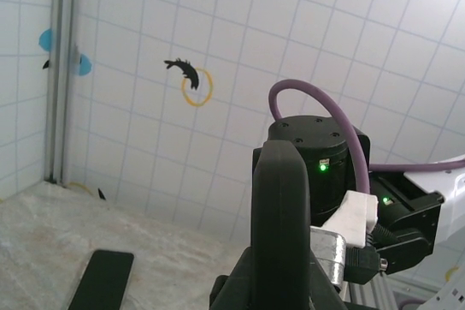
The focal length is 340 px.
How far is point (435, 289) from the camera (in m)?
0.768
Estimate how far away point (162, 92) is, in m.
0.715
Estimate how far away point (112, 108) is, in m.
0.739
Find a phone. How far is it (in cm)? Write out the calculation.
Position in the image: (97, 297)
Edges: (79, 283), (124, 296)
Size in the image = sqrt((124 - 79)^2 + (296 - 283)^2) = 47 px
True size ≈ 7.4 cm
Distance = focal length * true size / size in the image = 340 * 7.4 / 47 = 53.5 cm
